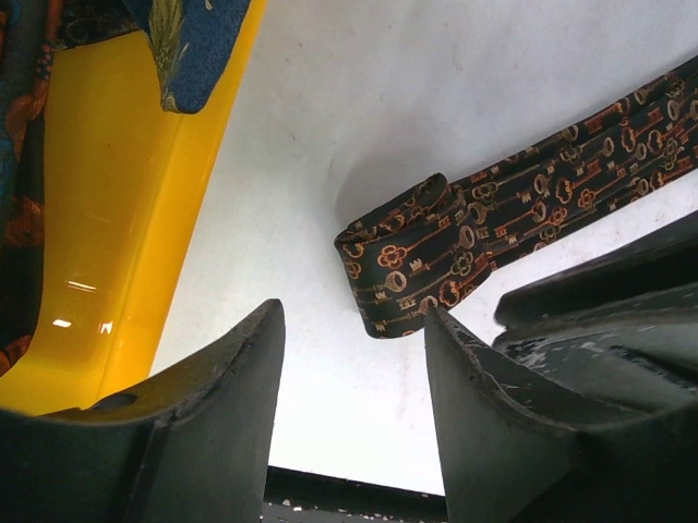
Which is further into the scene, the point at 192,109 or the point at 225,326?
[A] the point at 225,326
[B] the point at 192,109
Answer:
[A]
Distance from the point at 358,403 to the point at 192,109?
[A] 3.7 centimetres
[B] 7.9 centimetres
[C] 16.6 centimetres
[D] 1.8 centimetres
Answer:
[C]
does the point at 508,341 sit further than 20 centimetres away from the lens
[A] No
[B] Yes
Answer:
[A]
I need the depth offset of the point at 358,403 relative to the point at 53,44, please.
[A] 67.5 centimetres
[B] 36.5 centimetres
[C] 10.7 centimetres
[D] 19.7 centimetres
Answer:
[C]
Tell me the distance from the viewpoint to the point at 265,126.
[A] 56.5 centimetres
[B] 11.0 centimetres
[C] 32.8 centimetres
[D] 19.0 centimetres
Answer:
[D]
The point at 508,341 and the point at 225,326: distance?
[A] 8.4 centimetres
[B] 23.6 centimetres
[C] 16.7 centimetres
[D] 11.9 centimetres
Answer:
[D]
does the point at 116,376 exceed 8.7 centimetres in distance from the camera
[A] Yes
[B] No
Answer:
[A]
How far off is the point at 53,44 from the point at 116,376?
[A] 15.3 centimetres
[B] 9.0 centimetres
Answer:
[B]
